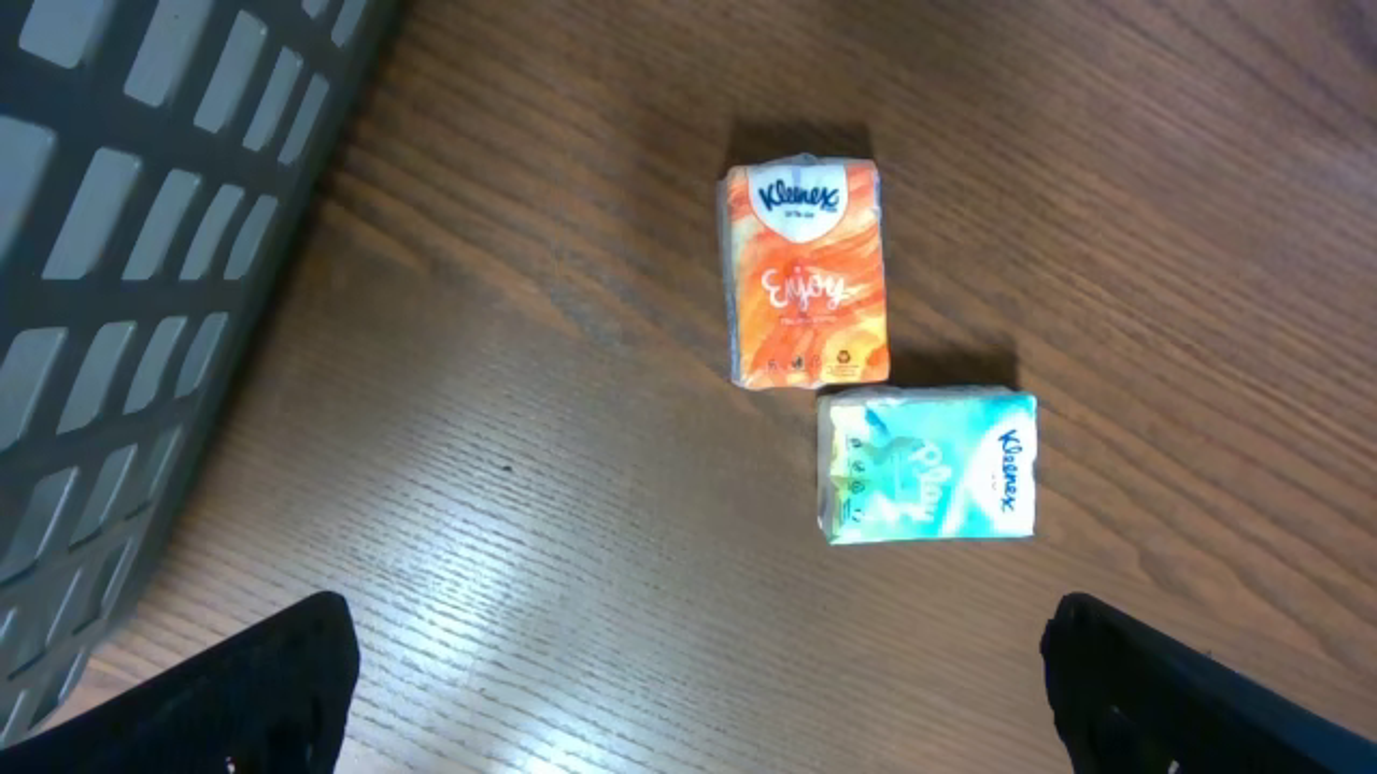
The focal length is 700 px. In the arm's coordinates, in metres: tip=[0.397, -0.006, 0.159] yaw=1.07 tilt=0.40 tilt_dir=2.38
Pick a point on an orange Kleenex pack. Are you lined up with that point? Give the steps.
Orange Kleenex pack: at (801, 203)
Where the gripper would land: (643, 449)
Gap right in the image ≈ 0.050 m
Gap up in the image ≈ 0.086 m
Image right, in the arm's axes = (cos(yaw), sin(yaw)) = (cos(1.07), sin(1.07)) = (0.480, 0.877)
Image up, in the arm's axes = (-sin(yaw), cos(yaw)) = (-0.877, 0.480)
Move = gap right · image right + gap up · image up = 0.050 · (0.480, 0.877) + 0.086 · (-0.877, 0.480) = (-0.051, 0.085) m
Target = tip + move = (0.397, -0.006) + (-0.051, 0.085) = (0.346, 0.079) m
Length of the move = √((-0.051)² + 0.085²) = 0.099 m
Lined up (within 0.02 m)? 0.099 ≥ 0.02, so no
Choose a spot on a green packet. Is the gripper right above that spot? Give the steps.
Green packet: at (926, 450)
Where the gripper would land: (643, 449)
Gap right in the image ≈ 0.094 m
Gap up in the image ≈ 0.003 m
Image right, in the arm's axes = (cos(yaw), sin(yaw)) = (cos(1.07), sin(1.07)) = (0.480, 0.877)
Image up, in the arm's axes = (-sin(yaw), cos(yaw)) = (-0.877, 0.480)
Move = gap right · image right + gap up · image up = 0.094 · (0.480, 0.877) + 0.003 · (-0.877, 0.480) = (0.042, 0.084) m
Target = tip + move = (0.397, -0.006) + (0.042, 0.084) = (0.439, 0.078) m
Length of the move = √(0.042² + 0.084²) = 0.094 m
Lined up (within 0.02 m)? 0.094 ≥ 0.02, so no
